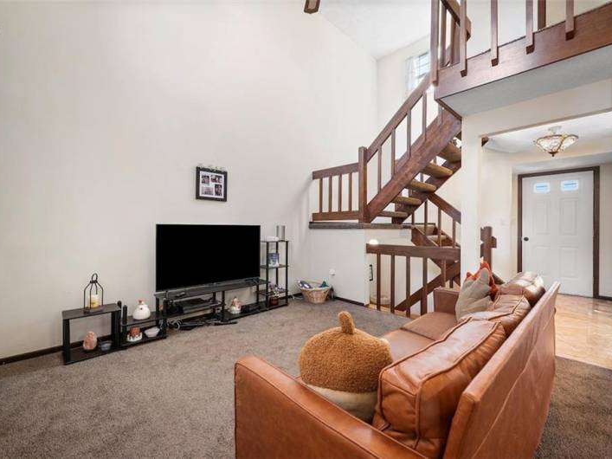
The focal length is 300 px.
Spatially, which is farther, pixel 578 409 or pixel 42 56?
pixel 42 56

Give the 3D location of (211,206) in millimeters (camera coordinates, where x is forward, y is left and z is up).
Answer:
(3643, 1146, 280)

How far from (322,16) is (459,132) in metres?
3.46

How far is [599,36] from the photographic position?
1.83 m

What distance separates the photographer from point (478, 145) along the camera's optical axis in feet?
9.75

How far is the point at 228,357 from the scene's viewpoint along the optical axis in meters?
2.48

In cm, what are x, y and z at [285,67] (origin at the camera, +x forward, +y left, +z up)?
(443, 31, 242)

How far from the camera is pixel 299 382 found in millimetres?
931

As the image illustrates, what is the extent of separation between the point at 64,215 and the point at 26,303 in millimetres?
774

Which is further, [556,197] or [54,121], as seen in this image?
[556,197]

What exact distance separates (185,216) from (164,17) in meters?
2.15

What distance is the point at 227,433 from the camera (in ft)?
5.21

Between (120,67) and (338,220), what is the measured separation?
10.3 feet

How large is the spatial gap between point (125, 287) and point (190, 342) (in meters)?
0.89

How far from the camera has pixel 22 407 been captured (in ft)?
5.97

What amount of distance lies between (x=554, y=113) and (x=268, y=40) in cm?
358

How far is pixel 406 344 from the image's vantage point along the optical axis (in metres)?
1.79

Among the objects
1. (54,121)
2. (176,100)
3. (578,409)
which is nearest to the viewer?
(578,409)

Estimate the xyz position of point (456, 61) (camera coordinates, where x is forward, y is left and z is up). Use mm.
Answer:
(2933, -1511, 1688)

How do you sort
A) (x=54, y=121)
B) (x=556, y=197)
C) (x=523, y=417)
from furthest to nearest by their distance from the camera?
(x=556, y=197), (x=54, y=121), (x=523, y=417)

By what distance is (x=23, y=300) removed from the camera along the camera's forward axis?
2497 mm

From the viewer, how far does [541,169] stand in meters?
5.01

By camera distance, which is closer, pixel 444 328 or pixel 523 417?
pixel 523 417
